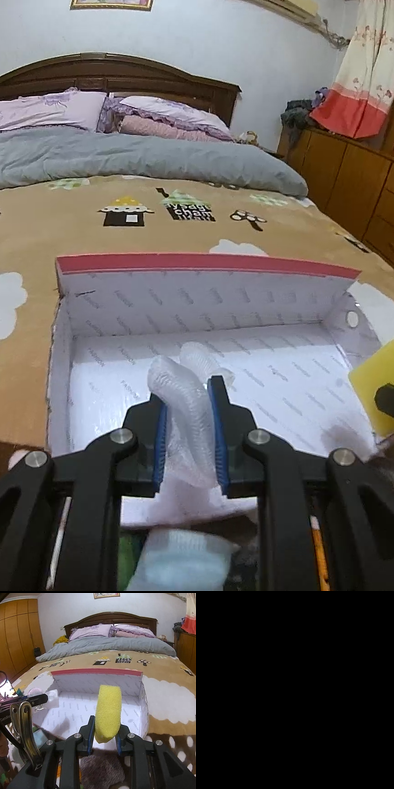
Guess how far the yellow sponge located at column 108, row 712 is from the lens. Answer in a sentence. The yellow sponge located at column 108, row 712 lies at roughly 3.6 in from the camera.
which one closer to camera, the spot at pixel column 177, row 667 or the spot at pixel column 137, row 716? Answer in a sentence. Checking the spot at pixel column 177, row 667 against the spot at pixel column 137, row 716, the one with less depth is the spot at pixel column 137, row 716.
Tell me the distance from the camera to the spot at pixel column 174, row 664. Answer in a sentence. The spot at pixel column 174, row 664 appears at a camera distance of 18.1 in.
